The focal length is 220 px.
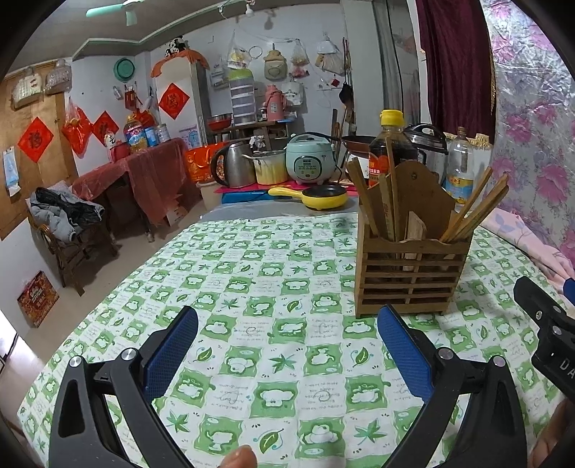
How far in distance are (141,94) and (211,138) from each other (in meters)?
1.345

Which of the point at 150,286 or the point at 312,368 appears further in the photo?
the point at 150,286

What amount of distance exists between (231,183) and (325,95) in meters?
1.674

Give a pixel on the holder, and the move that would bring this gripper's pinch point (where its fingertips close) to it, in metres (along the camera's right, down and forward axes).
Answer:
(410, 266), offset (0.145, -0.010, 0.104)

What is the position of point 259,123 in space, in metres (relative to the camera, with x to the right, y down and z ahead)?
(-0.277, -1.140, 1.839)

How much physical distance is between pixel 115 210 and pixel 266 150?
5.737 ft

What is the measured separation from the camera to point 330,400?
17.8 cm

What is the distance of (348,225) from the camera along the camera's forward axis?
0.538 meters

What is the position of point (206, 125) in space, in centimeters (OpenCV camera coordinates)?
(-90.5, -132.3, 205.4)

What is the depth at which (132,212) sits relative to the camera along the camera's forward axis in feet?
6.904

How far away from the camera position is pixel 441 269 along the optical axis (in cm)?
22.7

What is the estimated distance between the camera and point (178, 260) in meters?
0.448

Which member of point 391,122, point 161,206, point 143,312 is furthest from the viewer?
point 161,206

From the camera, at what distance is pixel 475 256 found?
34.9cm

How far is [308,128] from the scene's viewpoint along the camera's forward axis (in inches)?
84.34

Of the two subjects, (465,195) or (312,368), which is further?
(465,195)

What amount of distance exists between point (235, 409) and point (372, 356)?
161mm

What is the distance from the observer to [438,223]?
0.253 m
